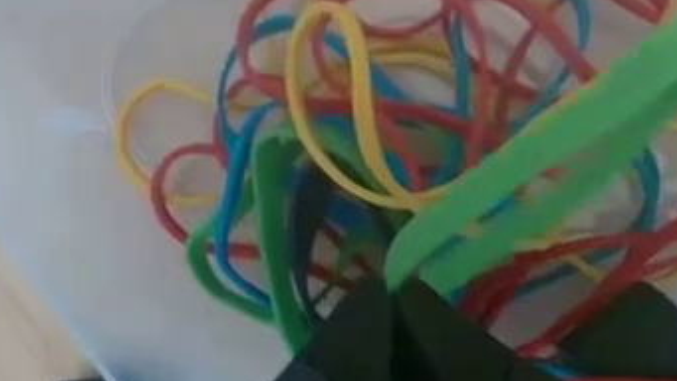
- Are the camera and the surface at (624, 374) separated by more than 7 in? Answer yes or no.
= No.
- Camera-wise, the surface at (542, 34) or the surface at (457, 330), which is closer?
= surface at (457, 330)
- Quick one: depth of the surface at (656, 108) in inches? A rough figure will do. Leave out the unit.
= 4
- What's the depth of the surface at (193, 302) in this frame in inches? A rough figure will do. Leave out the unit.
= 7
